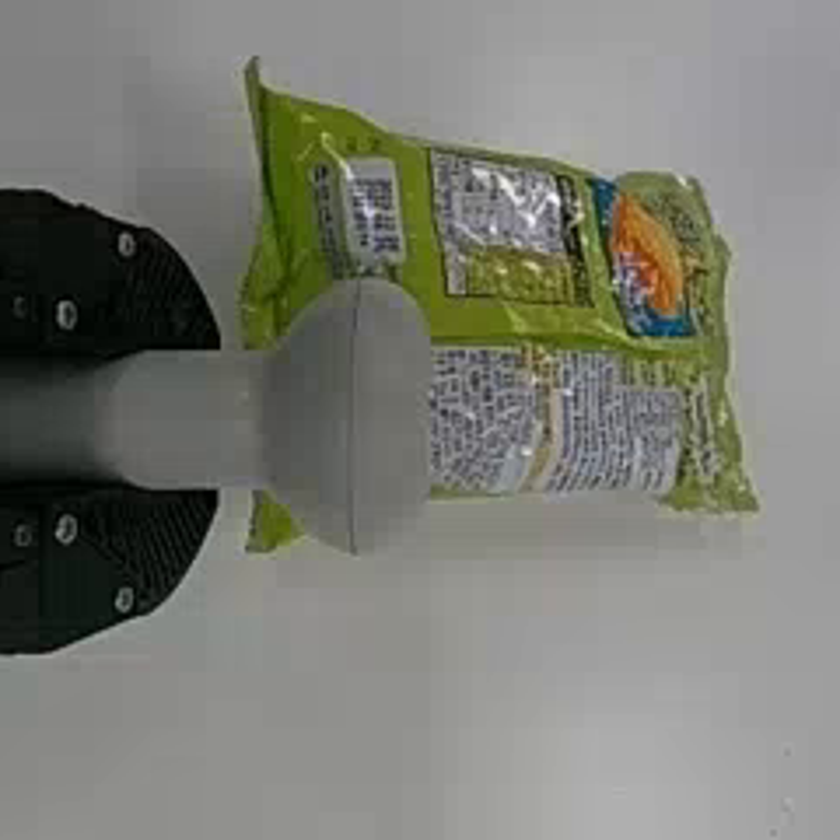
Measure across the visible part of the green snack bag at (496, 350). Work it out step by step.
Actual size ≈ 13.0 cm
Endpoints: (488, 494), (508, 155)
Apparent size = √((508 - 488)² + (494 - 155)²) = 340 px
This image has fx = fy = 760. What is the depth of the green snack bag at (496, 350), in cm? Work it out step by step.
Depth = focal length · actual size / apparent size = 760 · 13.0 / 340 = 29.1 cm
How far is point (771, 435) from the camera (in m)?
0.405
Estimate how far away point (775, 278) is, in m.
0.436
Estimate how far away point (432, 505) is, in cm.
30.5
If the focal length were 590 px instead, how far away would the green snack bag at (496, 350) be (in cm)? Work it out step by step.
Depth = focal length · actual size / apparent size = 590 · 13.0 / 340 = 22.6 cm
